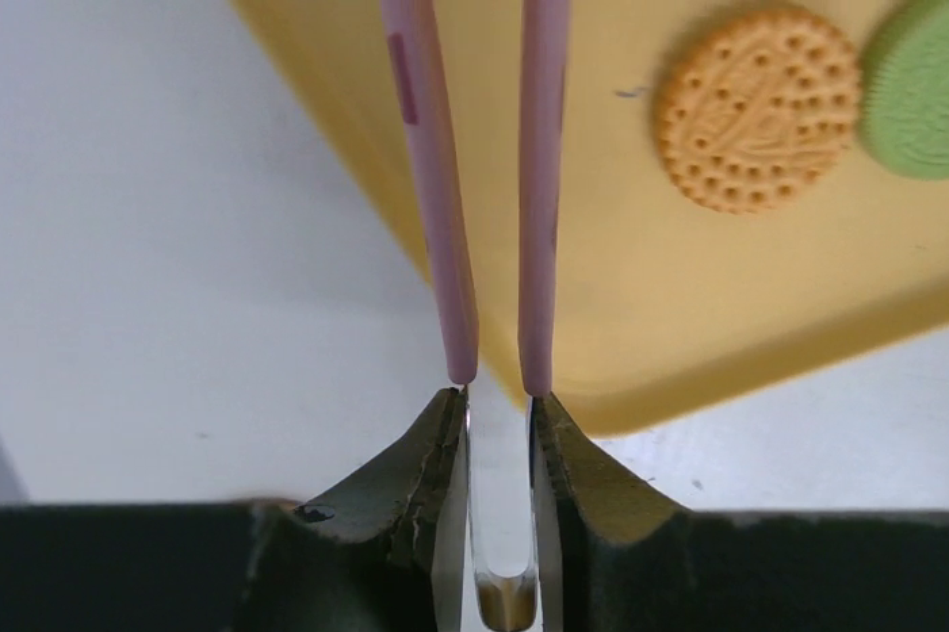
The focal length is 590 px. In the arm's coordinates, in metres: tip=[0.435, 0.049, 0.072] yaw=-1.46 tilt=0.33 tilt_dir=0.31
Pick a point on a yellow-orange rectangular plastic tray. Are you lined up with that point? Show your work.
Yellow-orange rectangular plastic tray: at (714, 303)
Going straight down, the gripper lands at: (515, 308)
Offset right in the image ≈ 0.062 m
Offset up in the image ≈ 0.005 m
Image right, in the arm's axes = (cos(yaw), sin(yaw)) = (cos(-1.46), sin(-1.46)) = (0.111, -0.994)
Image up, in the arm's axes = (-sin(yaw), cos(yaw)) = (0.994, 0.111)
Move = offset right * image right + offset up * image up = 0.062 * (0.111, -0.994) + 0.005 * (0.994, 0.111) = (0.012, -0.061) m
Target = tip + move = (0.435, 0.049) + (0.012, -0.061) = (0.447, -0.012) m
Distance to move = sqrt(0.012^2 + (-0.061)^2) = 0.062 m
Lined up (within 0.02 m)? 0.062 >= 0.02, so no
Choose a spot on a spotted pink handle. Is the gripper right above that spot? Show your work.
Spotted pink handle: at (535, 100)
Going straight down, the gripper lands at: (515, 308)
Offset right in the image ≈ 0.004 m
Offset up in the image ≈ 0.065 m
Image right, in the arm's axes = (cos(yaw), sin(yaw)) = (cos(-1.46), sin(-1.46)) = (0.111, -0.994)
Image up, in the arm's axes = (-sin(yaw), cos(yaw)) = (0.994, 0.111)
Move = offset right * image right + offset up * image up = 0.004 * (0.111, -0.994) + 0.065 * (0.994, 0.111) = (0.065, 0.003) m
Target = tip + move = (0.435, 0.049) + (0.065, 0.003) = (0.500, 0.052) m
Distance to move = sqrt(0.065^2 + 0.003^2) = 0.065 m
Lined up (within 0.02 m)? 0.065 >= 0.02, so no
